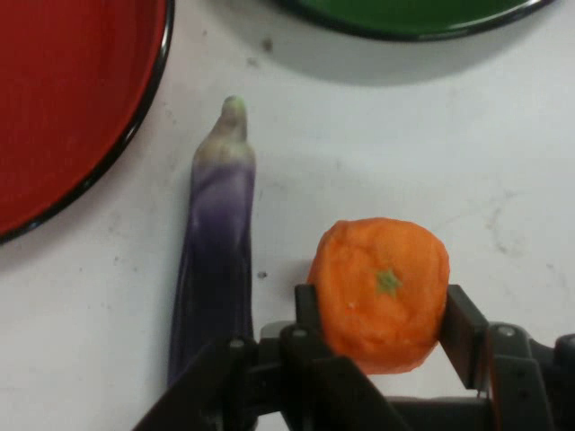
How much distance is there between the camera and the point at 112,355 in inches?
10.42

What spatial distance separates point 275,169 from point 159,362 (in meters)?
0.110

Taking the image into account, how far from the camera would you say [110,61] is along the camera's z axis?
0.279 m

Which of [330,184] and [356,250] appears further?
[330,184]

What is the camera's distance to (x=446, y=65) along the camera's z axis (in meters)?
0.274

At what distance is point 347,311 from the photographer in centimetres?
16.8

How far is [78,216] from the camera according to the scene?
275mm

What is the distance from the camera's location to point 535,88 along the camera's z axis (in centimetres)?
27.0

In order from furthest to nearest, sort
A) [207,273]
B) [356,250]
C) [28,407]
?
[28,407]
[207,273]
[356,250]

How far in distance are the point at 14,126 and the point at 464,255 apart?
23.3 centimetres

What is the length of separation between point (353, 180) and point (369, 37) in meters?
0.067

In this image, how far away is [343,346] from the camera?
0.545 feet

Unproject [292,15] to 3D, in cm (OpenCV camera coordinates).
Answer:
(0.2, -10.3, 28.1)

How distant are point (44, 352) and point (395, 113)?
8.23 inches

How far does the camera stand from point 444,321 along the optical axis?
17.1cm

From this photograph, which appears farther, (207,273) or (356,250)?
(207,273)

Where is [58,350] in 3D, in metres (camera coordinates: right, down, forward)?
(-0.111, 0.066, 0.267)

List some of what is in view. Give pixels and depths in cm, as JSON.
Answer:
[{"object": "purple eggplant", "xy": [216, 259], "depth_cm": 24.1}]
